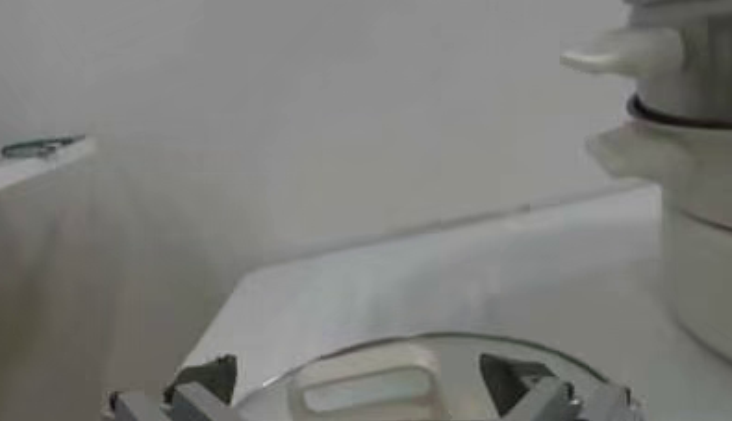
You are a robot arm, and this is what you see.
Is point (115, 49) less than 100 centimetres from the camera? Yes.
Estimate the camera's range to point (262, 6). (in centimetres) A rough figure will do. 69 centimetres.
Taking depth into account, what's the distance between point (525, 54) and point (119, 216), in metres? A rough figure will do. 0.53 metres.
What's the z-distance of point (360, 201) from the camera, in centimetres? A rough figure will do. 74 centimetres.
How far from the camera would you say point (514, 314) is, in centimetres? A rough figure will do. 49 centimetres.
